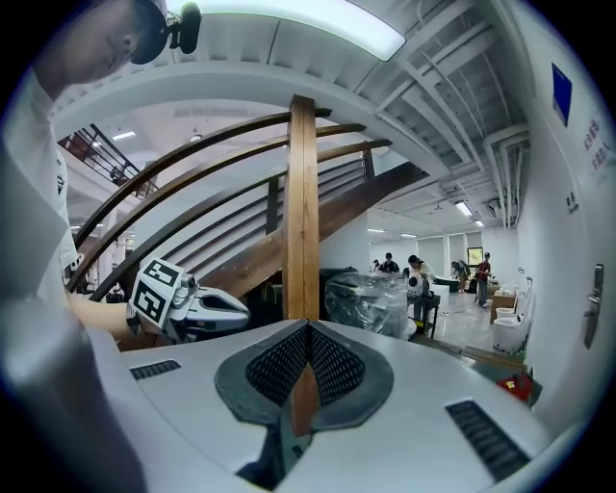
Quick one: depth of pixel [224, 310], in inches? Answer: The depth is 8.6 inches.
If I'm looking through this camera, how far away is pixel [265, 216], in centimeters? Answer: The camera is 207.1 centimeters from pixel [265, 216].
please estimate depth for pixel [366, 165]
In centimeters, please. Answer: Roughly 274.9 centimeters.
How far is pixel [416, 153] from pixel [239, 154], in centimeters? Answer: That's roughly 173.8 centimeters.
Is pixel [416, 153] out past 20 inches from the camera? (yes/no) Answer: Yes.
